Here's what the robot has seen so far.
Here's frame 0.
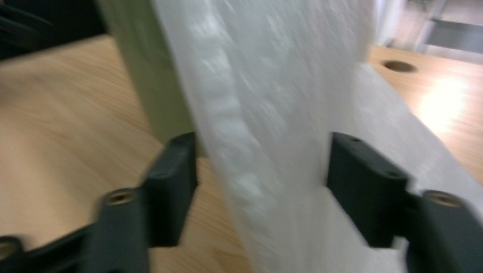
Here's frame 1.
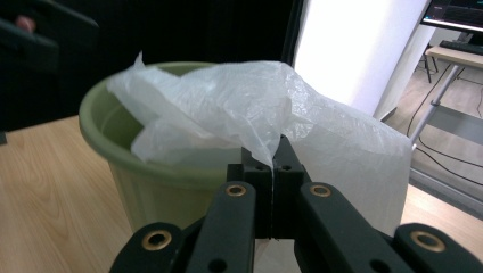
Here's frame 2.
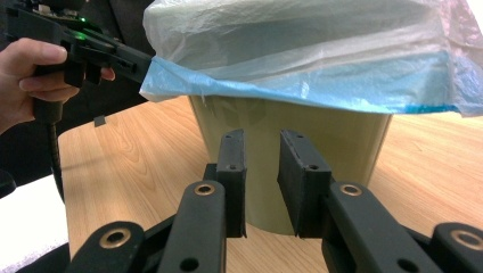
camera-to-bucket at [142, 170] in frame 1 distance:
154 millimetres
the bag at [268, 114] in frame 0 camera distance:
120 millimetres
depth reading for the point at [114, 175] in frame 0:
223 millimetres
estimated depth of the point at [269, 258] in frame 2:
214 millimetres
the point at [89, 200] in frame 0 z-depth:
203 millimetres
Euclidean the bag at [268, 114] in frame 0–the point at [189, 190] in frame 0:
55 millimetres
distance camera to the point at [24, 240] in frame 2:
1026 millimetres
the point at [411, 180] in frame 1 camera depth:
1541 millimetres
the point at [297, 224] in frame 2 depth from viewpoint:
77 millimetres
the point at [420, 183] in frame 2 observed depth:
260 millimetres
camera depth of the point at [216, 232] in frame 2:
53 millimetres
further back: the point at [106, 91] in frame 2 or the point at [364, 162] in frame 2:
the point at [106, 91] in frame 2
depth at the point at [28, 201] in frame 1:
346 millimetres
